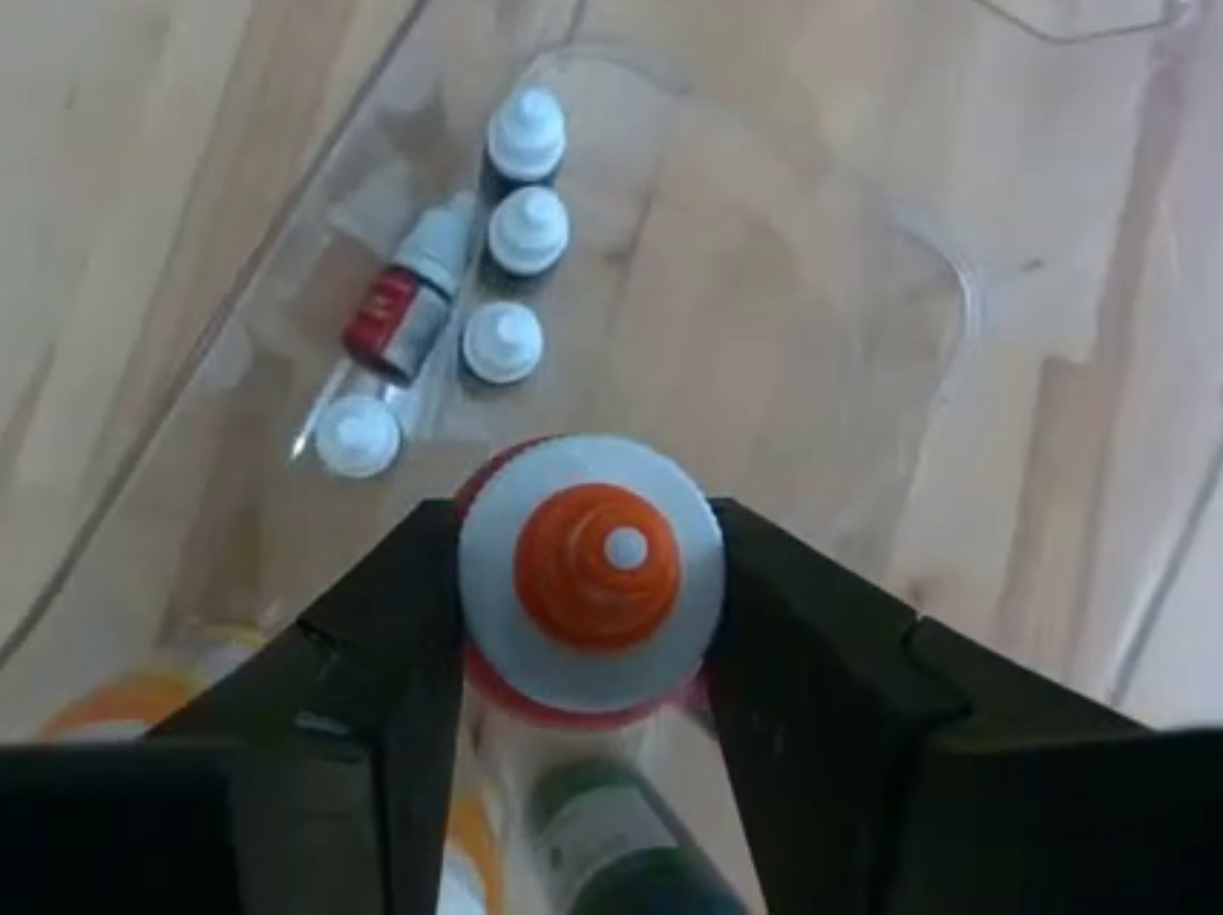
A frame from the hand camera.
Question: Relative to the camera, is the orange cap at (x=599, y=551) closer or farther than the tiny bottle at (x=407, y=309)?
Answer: closer

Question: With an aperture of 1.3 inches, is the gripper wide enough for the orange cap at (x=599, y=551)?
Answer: yes

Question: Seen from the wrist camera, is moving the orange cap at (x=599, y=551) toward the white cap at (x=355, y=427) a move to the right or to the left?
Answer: left

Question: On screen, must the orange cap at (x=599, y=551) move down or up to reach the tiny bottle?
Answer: up

